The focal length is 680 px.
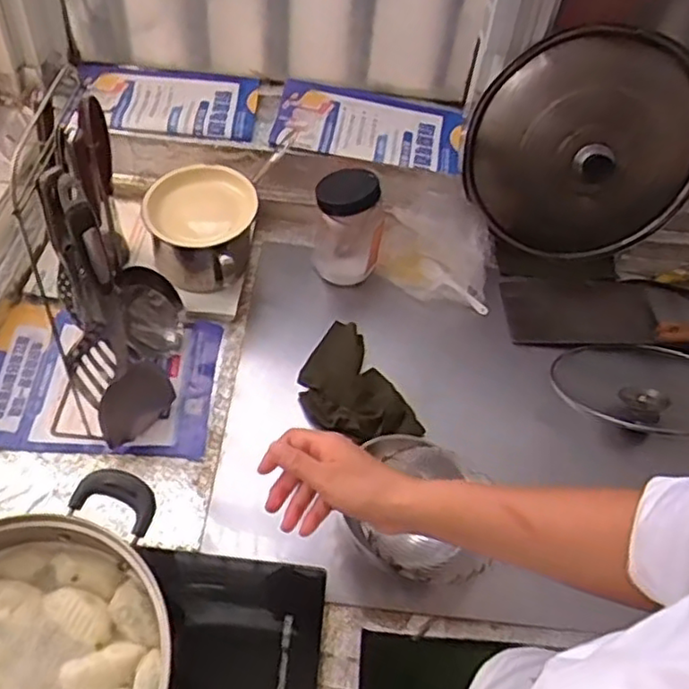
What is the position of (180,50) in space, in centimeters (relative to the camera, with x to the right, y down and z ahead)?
(-26.2, -46.9, 104.3)

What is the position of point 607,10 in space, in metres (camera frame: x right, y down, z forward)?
(0.427, -0.543, 1.073)

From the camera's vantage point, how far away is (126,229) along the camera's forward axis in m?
1.001

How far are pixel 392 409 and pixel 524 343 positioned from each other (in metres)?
0.232

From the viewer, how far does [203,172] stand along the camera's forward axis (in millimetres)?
909

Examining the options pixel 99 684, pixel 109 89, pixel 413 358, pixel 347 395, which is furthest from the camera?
pixel 109 89

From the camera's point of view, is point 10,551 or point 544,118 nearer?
point 10,551

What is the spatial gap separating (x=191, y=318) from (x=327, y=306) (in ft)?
0.643

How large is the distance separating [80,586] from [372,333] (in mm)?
487

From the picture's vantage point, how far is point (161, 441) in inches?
31.14

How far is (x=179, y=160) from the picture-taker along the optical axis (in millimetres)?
988

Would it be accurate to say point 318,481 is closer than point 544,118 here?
Yes

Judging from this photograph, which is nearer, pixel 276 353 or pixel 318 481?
pixel 318 481

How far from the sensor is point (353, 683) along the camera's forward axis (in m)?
0.666

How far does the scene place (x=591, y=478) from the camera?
817 millimetres

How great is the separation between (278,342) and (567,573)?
50.4 centimetres

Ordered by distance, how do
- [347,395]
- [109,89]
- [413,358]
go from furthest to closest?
[109,89] > [413,358] > [347,395]

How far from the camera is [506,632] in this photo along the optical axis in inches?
27.99

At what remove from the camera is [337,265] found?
3.174 feet

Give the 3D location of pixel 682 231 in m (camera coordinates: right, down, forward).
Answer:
(0.509, -0.172, 1.021)

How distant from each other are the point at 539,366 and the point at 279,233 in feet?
1.405

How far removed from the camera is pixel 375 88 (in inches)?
41.14

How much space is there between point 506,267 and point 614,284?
0.536ft
